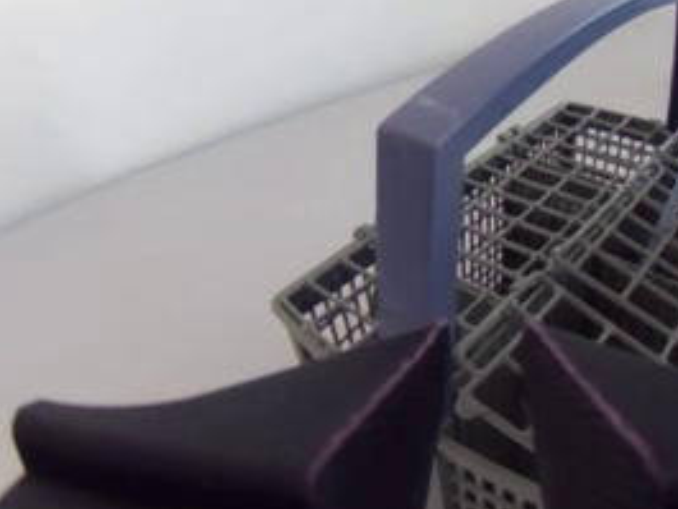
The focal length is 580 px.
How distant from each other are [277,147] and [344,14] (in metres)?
0.17

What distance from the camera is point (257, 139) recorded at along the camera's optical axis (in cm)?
58.8

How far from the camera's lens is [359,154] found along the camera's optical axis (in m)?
0.53

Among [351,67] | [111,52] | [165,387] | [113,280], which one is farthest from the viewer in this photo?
[351,67]

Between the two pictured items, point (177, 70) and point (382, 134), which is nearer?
point (382, 134)

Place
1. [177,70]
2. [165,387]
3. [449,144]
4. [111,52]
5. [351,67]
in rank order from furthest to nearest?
[351,67] → [177,70] → [111,52] → [165,387] → [449,144]

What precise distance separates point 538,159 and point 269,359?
0.20 meters

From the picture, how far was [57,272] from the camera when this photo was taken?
45.3 cm

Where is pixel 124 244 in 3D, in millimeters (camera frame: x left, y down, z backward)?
(184, -5, -471)

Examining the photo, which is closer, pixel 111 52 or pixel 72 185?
pixel 111 52

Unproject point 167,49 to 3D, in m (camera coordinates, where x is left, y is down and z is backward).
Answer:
(0.178, -0.193, -0.534)

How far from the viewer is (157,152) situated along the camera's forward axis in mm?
584

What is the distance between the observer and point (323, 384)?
0.233ft

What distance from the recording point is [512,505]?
0.537 ft

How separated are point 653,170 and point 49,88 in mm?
513

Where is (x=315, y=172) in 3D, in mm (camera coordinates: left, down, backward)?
(22, -73, -520)

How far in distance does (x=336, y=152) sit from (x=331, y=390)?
488mm

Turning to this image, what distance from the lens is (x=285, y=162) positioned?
0.54 meters

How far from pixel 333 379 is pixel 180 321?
33.6 cm

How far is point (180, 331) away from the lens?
0.38 m

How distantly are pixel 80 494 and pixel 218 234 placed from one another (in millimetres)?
424

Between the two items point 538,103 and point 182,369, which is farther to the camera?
point 538,103

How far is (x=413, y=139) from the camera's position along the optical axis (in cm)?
11.4
